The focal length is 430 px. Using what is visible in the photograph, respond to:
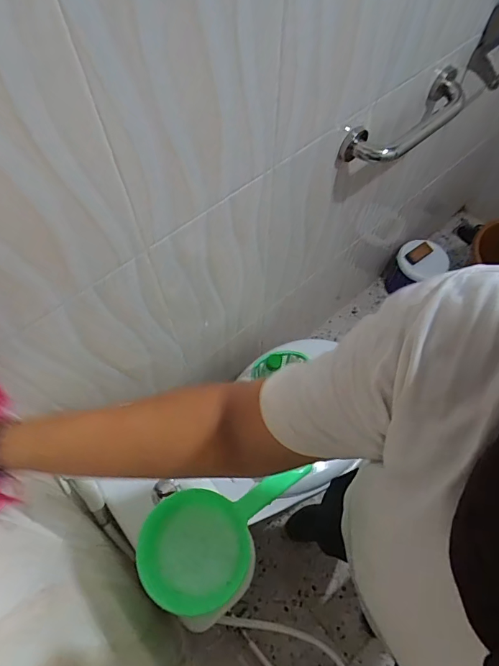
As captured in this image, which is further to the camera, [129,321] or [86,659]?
[129,321]

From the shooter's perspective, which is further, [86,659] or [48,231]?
[48,231]

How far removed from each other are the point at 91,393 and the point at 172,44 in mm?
581

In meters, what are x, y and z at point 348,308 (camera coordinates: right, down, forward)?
(0.386, -0.097, 1.670)

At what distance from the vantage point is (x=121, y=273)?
2.037ft

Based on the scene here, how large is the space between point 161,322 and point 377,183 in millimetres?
607

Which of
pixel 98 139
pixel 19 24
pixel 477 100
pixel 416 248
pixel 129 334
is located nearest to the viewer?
pixel 19 24

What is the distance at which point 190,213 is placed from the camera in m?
0.623

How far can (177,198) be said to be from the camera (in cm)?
59.4

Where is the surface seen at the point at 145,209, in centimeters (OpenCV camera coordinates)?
(-13.8, -16.4, 56.7)

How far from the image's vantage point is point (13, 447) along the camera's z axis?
371 mm

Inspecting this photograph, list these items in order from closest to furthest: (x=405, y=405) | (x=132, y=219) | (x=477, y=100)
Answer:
(x=405, y=405) → (x=132, y=219) → (x=477, y=100)

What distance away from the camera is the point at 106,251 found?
56.6 cm

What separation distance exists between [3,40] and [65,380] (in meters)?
0.511

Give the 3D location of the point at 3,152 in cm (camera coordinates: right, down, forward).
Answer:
(-22.2, -16.3, 38.6)

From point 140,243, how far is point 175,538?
41.2 cm

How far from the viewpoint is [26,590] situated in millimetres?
350

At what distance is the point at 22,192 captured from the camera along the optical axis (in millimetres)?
423

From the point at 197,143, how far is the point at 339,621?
130.2cm

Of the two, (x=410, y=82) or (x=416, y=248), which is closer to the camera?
(x=410, y=82)

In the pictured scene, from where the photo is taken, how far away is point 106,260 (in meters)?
0.579

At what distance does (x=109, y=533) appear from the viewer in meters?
0.682

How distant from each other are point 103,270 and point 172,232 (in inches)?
4.45
